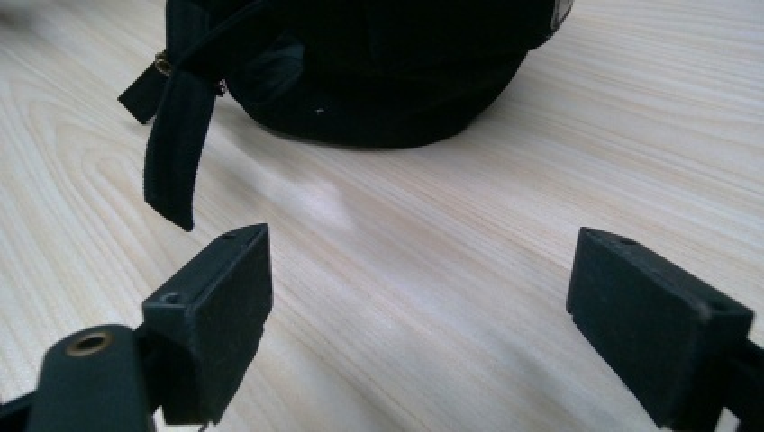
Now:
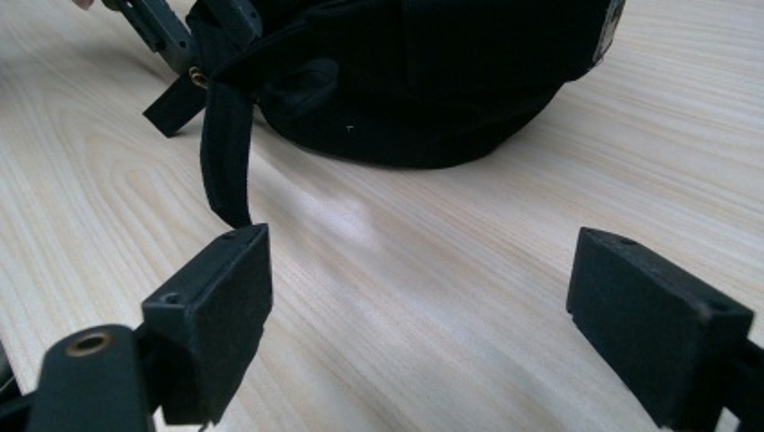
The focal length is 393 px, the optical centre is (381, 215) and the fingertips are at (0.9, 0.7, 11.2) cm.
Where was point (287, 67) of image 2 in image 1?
[251, 51]
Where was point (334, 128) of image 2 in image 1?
[304, 112]
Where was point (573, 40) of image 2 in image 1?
[528, 5]
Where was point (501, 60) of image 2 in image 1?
[457, 29]
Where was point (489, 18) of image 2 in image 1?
out of view
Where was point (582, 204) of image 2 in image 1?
[551, 177]
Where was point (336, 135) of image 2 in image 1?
[306, 119]
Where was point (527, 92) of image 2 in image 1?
[489, 63]
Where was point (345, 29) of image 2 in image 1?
[306, 4]
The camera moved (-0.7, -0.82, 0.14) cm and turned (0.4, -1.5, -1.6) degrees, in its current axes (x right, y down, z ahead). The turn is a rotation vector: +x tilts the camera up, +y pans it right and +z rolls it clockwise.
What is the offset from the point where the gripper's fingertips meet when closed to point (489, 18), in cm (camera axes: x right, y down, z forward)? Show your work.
Same point in image 1: out of view, so can't triangulate
Estimated depth: about 10.9 cm
Right of the camera = (x - centre x) * depth / focal length = (489 - 381) * 10.9 / 393 = 3.0 cm
Down from the camera = (y - centre y) * depth / focal length = (18 - 215) * 10.9 / 393 = -5.5 cm
From the fingertips = (right, down, depth) - fingertips = (3.0, -5.5, 10.9) - (0.9, 0.7, 11.2) = (2.1, -6.2, -0.3) cm
Is that point where the fingertips would close? no
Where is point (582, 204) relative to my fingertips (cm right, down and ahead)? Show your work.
Same point in image 1: (551, 177)
Lens distortion: small
Without the rotation = (551, 177) rotated by (-0.4, 1.5, 1.6) degrees = (564, 184)
Disparity in y = 184 - 204 = -20 px
Pixels from centre = 184 - 215 = -31 px
Depth = (focal length * move down - pixels from centre * move ahead) / disparity = (393 * (-0.82) - (-31) * 0.14) / (-20) = (-322.26 - (-4.34)) / (-20) = -317.92 / (-20) = 15.9 cm
Right of the camera = (x - centre x) * depth / focal length = (582 - 381) * 15.9 / 393 = 8.1 cm
Down from the camera = (y - centre y) * depth / focal length = (204 - 215) * 15.9 / 393 = -0.4 cm
From the fingertips = (right, down, depth) - fingertips = (8.1, -0.4, 15.9) - (0.9, 0.7, 11.2) = (7.2, -1.1, 4.7) cm
Is that point where the fingertips would close? no
